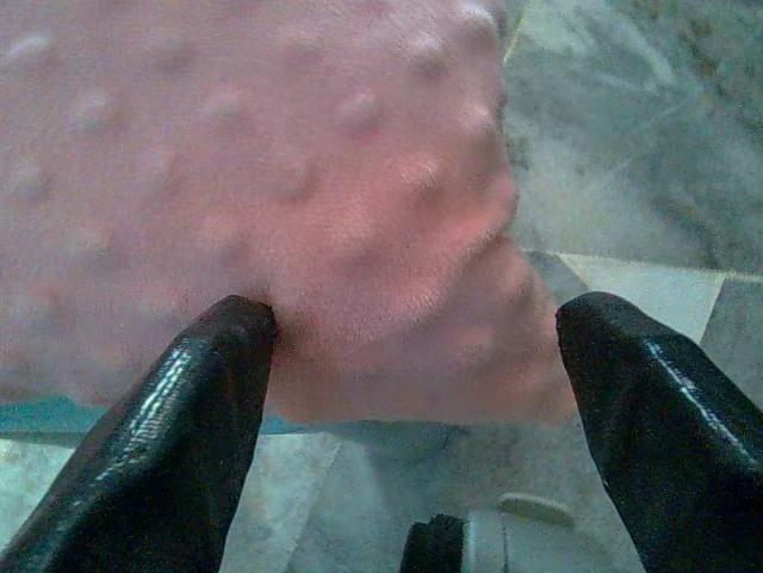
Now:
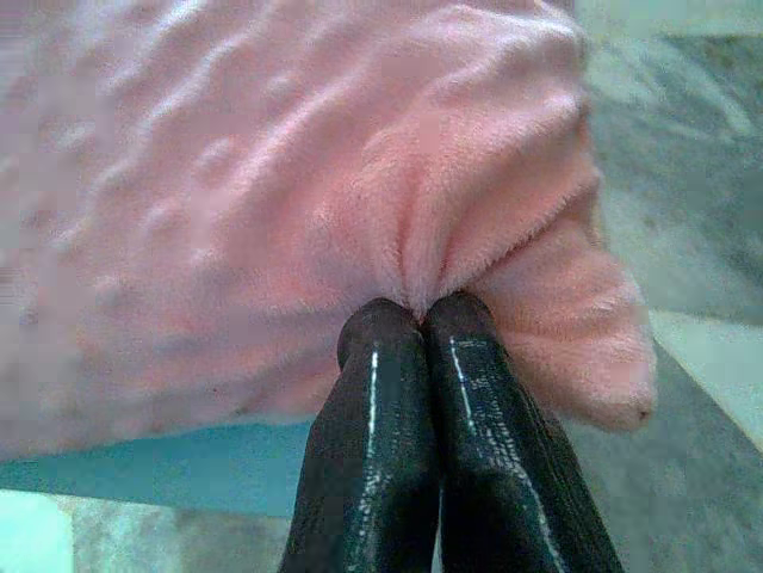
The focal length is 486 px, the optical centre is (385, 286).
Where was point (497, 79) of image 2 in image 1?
out of view
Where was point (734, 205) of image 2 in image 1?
[658, 153]
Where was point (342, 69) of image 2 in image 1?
out of view
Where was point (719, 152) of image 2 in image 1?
[645, 101]
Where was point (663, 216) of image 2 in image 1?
[593, 164]
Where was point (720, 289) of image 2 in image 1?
[645, 233]
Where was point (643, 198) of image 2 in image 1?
[574, 147]
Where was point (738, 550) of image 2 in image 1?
hidden
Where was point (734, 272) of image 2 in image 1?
[658, 216]
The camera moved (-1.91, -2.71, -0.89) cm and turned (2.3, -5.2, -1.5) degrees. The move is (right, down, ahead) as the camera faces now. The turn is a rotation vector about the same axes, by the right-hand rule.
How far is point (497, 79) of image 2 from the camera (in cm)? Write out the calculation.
Same point in image 1: out of view, so can't triangulate
Estimated depth: about 10.5 cm
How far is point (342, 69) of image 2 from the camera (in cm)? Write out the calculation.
Same point in image 1: out of view, so can't triangulate
Estimated depth: about 11.5 cm
